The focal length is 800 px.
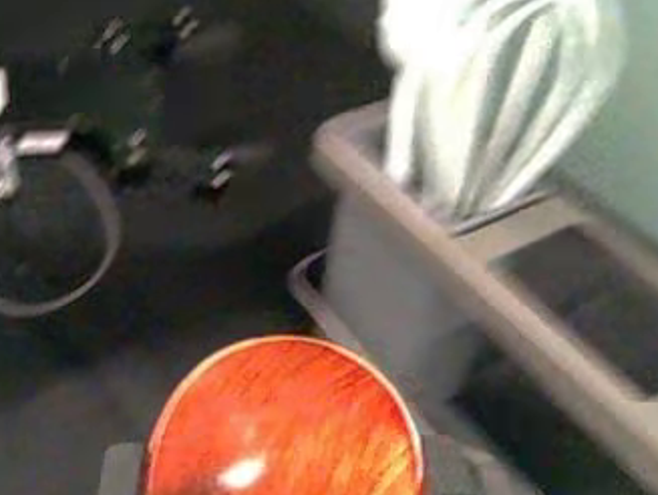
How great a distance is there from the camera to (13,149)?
362 millimetres

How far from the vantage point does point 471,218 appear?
0.925 ft

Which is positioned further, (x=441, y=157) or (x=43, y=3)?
(x=43, y=3)

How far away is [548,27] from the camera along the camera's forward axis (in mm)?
255

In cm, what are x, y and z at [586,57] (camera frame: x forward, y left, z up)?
(26.1, -8.2, 6.1)

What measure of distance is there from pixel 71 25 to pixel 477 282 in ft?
1.69

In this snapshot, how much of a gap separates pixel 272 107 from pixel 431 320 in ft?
1.08

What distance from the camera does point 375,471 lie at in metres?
0.17

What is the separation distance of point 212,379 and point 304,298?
0.19 metres

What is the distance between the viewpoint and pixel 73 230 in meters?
0.47

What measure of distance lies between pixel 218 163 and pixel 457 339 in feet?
0.47

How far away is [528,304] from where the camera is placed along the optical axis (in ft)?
0.84

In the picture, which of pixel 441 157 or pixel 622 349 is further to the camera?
pixel 441 157

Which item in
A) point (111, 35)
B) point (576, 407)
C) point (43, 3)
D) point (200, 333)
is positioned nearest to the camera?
point (576, 407)

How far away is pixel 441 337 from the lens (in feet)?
1.06

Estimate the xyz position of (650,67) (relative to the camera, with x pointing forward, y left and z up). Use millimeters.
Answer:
(842, -327, 186)

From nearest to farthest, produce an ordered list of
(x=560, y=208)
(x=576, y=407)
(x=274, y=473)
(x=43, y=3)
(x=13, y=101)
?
1. (x=274, y=473)
2. (x=576, y=407)
3. (x=560, y=208)
4. (x=13, y=101)
5. (x=43, y=3)

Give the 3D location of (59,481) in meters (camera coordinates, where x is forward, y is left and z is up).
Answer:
(0.360, 0.124, -0.108)

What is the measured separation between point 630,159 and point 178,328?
0.64 m

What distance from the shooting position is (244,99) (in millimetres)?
606

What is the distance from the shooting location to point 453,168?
0.30 m

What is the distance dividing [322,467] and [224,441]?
0.069 feet

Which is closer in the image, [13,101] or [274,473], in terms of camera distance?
[274,473]
